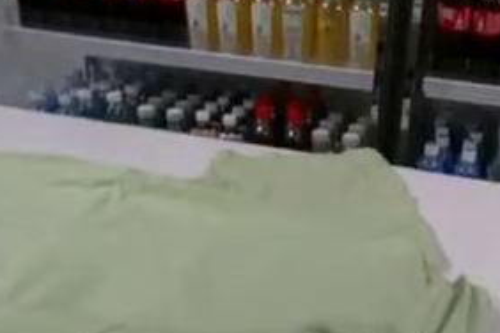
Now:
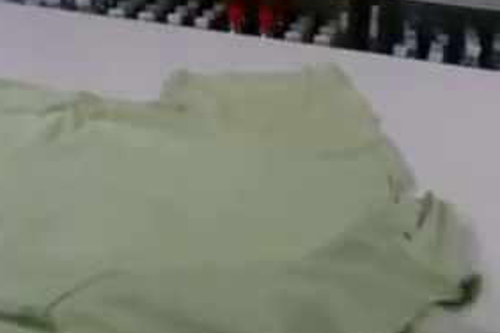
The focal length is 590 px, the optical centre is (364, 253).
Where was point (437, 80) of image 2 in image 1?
[472, 199]
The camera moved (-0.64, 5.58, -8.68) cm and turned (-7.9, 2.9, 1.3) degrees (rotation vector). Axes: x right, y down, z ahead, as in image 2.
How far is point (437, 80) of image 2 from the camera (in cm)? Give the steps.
Same point in image 1: (472, 199)
Lens distortion: small
Corrected for the turn = (472, 199) rotated by (7.9, -2.9, -1.3) degrees = (441, 114)
Disparity in y = 114 - 80 = 34 px
Pixels from centre = 114 - 253 = -139 px
Depth = (focal length * move down - pixels from centre * move ahead) / disparity = (590 * 5.58 - (-139) * (-8.68)) / 34 = (3292.2 - 1206.52) / 34 = 2085.68 / 34 = 61.3 cm
